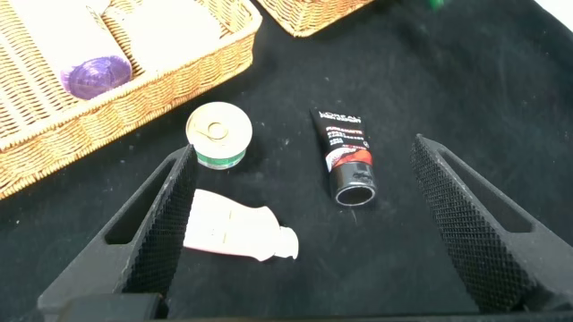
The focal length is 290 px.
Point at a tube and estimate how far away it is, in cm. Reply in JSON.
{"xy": [338, 128], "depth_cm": 34.1}
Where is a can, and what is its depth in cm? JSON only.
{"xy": [219, 126], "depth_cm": 29.5}
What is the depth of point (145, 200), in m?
0.088
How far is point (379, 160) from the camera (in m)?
0.361
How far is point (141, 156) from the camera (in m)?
0.302
